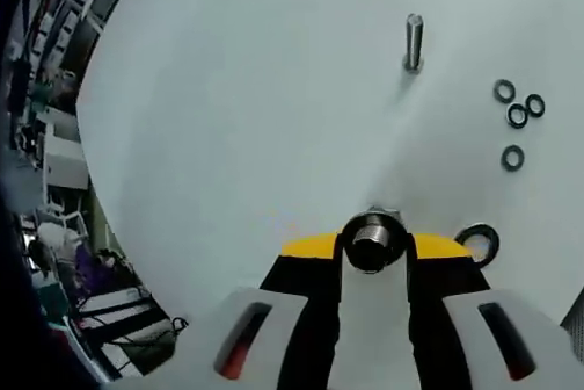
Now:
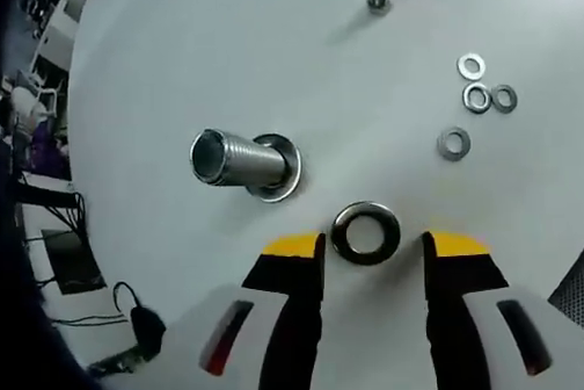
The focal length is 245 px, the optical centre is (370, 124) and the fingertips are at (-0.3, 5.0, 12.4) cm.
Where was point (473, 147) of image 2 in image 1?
[526, 156]
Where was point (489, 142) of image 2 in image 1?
[536, 147]
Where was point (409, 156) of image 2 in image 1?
[482, 178]
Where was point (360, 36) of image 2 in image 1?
[410, 96]
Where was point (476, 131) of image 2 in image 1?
[524, 142]
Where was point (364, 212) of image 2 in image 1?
[472, 231]
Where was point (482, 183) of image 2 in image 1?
[543, 184]
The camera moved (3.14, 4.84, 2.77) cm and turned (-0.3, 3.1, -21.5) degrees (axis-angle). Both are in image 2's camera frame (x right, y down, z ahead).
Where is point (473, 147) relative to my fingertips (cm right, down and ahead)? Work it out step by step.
Match in image 1: (526, 156)
Lens distortion: too large to triangulate
Depth ≈ 13.4 cm
Right of the camera ≈ 6.0 cm
Down from the camera ≈ 1.4 cm
Offset = (right, down, depth) − fingertips = (6.0, 1.4, 13.4) − (-0.3, 5.0, 12.4) = (6.3, -3.6, 1.0) cm
Between the fingers? no
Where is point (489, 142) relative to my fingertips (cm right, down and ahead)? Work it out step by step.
Match in image 1: (536, 147)
Lens distortion: too large to triangulate
Depth ≈ 13.5 cm
Right of the camera ≈ 7.2 cm
Down from the camera ≈ 1.1 cm
Offset = (right, down, depth) − fingertips = (7.2, 1.1, 13.5) − (-0.3, 5.0, 12.4) = (7.5, -3.9, 1.1) cm
Between the fingers? no
